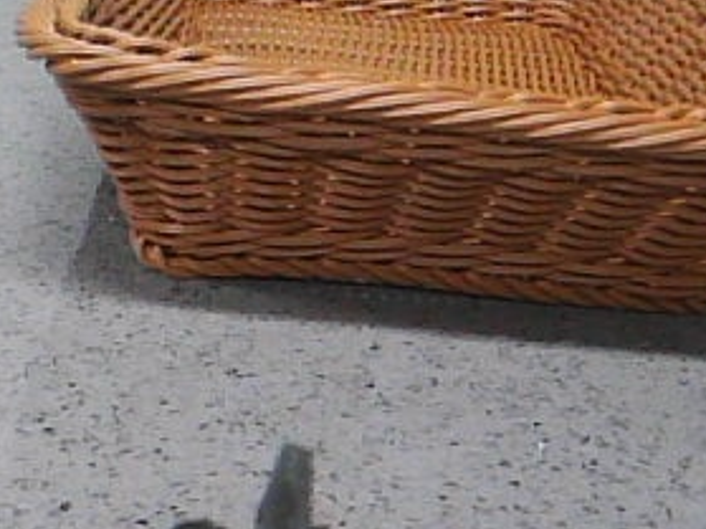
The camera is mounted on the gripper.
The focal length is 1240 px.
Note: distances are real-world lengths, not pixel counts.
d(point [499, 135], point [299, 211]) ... 0.06 m
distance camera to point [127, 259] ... 0.34 m
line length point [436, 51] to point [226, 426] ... 0.31 m
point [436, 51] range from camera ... 0.55 m
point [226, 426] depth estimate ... 0.27 m
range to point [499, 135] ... 0.29 m
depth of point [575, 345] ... 0.33 m
